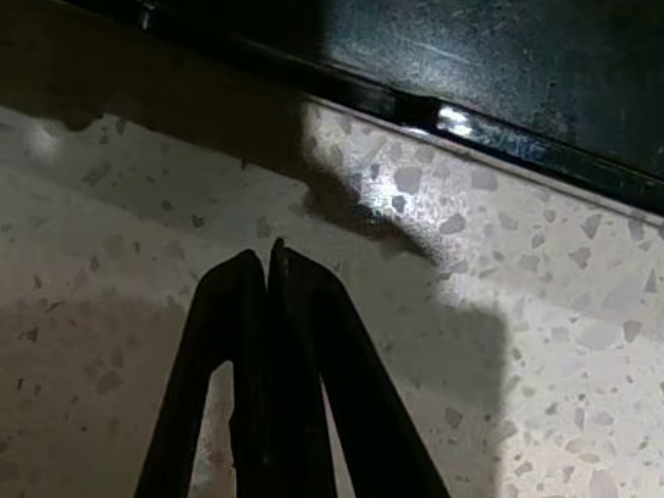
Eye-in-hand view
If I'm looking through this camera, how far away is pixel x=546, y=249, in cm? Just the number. 18.4
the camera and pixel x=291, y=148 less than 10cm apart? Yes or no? no
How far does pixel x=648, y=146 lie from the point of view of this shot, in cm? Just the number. 17.4
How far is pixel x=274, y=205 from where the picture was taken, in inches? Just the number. 7.0
